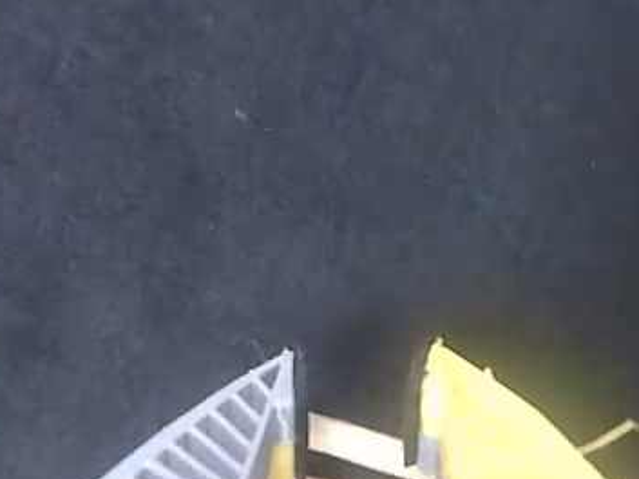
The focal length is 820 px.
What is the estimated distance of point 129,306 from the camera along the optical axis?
0.452ft

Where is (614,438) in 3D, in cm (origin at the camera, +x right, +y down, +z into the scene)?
(5.3, 3.6, 14.3)

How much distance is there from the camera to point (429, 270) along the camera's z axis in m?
0.141

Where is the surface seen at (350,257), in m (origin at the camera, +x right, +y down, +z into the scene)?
(0.005, 0.003, 0.140)

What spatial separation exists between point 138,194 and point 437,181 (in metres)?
0.050

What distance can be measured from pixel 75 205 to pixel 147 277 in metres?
0.016

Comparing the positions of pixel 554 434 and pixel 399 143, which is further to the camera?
pixel 399 143

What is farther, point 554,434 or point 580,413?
point 580,413

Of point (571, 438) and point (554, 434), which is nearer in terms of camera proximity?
point (554, 434)

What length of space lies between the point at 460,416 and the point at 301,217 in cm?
4.6

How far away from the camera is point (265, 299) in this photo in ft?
0.457

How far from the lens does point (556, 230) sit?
0.143 m

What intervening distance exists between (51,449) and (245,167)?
5.5cm

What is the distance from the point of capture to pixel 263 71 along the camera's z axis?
0.139m

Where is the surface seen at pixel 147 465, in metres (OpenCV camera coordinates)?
(-0.021, 0.028, 0.102)

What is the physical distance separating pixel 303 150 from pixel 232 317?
3.0cm

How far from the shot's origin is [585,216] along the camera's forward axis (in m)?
0.143

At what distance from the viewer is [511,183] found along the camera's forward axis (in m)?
0.142

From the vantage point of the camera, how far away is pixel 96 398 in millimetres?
137

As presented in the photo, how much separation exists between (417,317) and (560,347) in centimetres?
2.6

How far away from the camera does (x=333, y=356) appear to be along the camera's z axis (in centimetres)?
14.0
